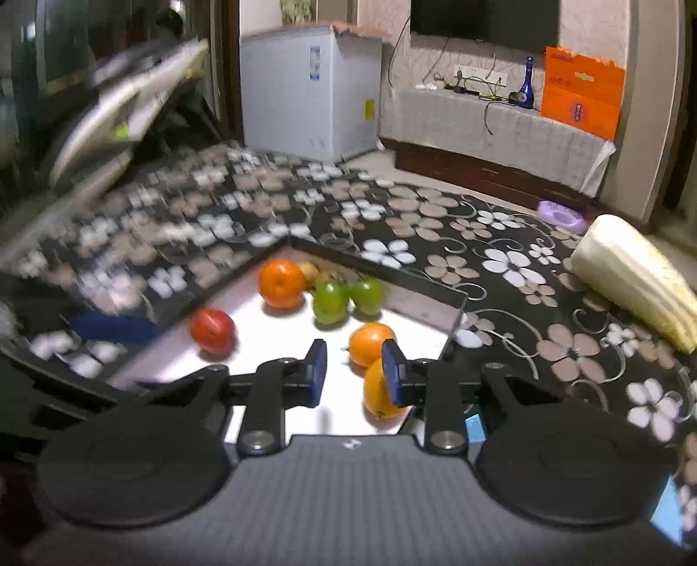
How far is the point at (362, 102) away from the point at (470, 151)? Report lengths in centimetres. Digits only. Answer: 76
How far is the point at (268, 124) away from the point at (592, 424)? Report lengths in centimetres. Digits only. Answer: 222
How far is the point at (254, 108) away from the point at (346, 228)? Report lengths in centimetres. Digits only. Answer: 197
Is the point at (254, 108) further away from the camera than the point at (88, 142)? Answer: yes
